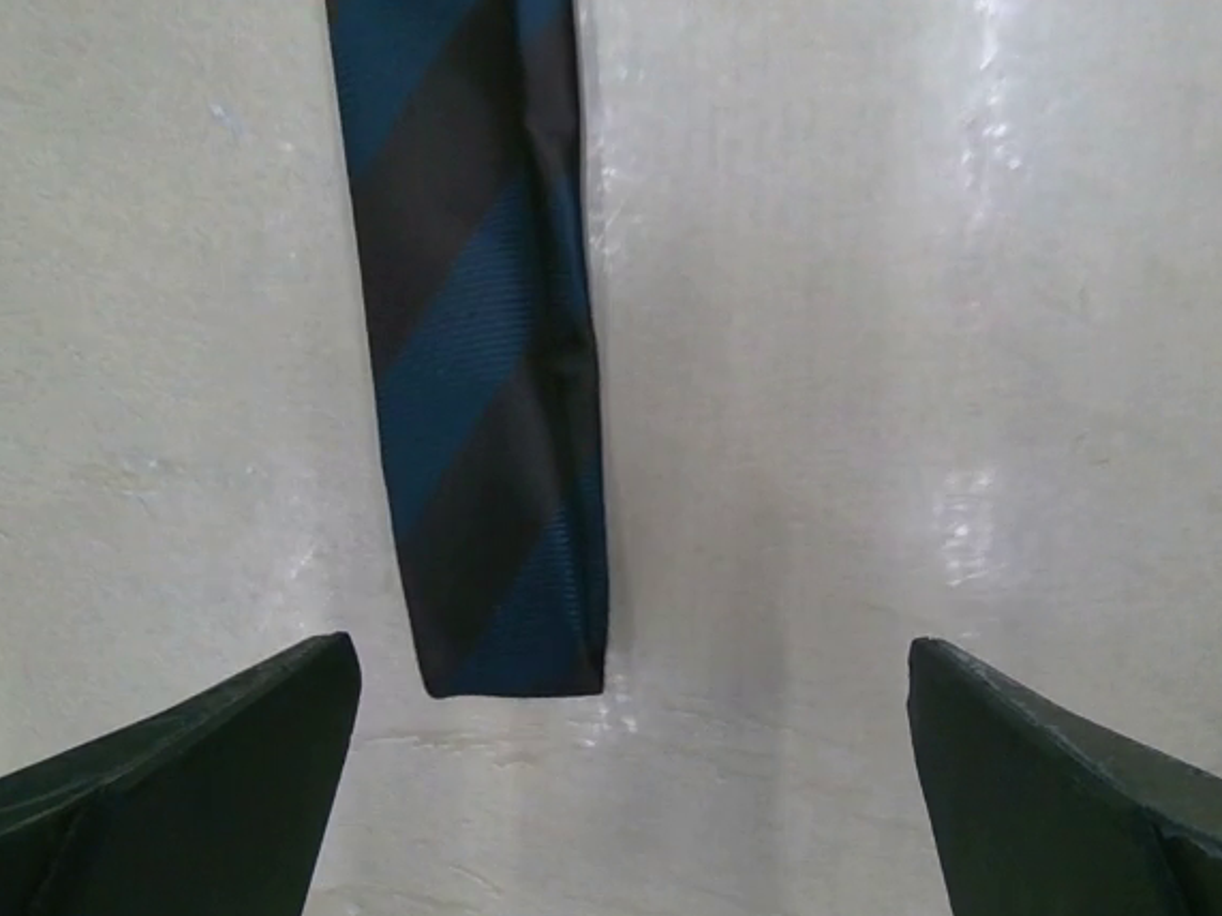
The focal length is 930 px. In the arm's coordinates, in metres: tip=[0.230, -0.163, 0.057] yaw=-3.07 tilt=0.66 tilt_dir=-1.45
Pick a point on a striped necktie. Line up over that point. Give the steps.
Striped necktie: pixel (459, 97)
Spot straight below the gripper: (650, 578)
Offset right in the picture: about -0.036 m
Offset up in the picture: about 0.096 m
Picture right, in the arm's axes = (cos(yaw), sin(yaw)) = (cos(-3.07), sin(-3.07)) = (-0.997, -0.072)
Picture up, in the arm's axes = (-sin(yaw), cos(yaw)) = (0.072, -0.997)
Move = offset right * picture right + offset up * picture up = -0.036 * (-0.997, -0.072) + 0.096 * (0.072, -0.997) = (0.043, -0.093) m
New position = tip + move = (0.230, -0.163) + (0.043, -0.093) = (0.273, -0.256) m
Length of the move = sqrt(0.043^2 + (-0.093)^2) = 0.102 m
Lined up before the move (within 0.02 m)? 0.102 >= 0.02, so no
